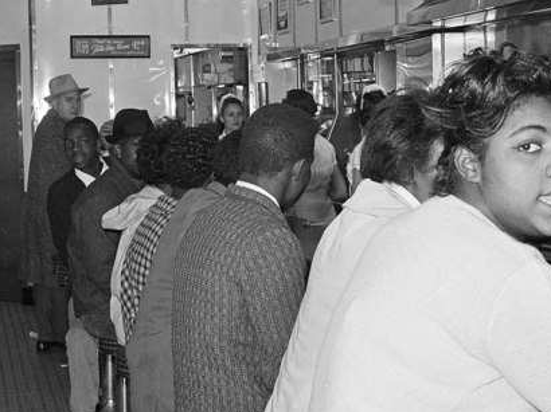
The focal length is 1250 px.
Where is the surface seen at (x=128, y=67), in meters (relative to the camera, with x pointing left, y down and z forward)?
(1.42, -1.34, 12.00)

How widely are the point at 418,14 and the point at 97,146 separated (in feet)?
6.25

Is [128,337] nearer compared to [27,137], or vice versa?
[128,337]

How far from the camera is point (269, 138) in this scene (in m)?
3.30

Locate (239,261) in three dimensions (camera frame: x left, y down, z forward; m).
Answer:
(0.08, 0.13, 2.99)

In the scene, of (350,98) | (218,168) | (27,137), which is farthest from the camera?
(27,137)

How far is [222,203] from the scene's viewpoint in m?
3.16

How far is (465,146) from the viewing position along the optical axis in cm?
185

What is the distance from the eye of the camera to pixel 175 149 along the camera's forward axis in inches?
169

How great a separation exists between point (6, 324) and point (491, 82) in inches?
366

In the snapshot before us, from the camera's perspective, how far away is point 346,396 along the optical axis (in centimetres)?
177

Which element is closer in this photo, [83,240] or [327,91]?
[83,240]

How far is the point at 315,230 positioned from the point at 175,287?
10.2 feet

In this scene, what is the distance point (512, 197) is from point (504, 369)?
262 millimetres

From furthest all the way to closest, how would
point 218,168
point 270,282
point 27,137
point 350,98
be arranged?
point 27,137 > point 350,98 > point 218,168 > point 270,282

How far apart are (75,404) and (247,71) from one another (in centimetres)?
677

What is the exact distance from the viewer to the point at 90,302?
17.5 feet

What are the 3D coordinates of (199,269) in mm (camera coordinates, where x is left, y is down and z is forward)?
(186, 154, 3061)

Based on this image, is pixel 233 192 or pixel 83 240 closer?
pixel 233 192

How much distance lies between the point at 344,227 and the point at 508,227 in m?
0.86

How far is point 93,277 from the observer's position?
5.32 meters

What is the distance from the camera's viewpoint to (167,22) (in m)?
12.1

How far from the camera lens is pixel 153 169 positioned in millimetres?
4803
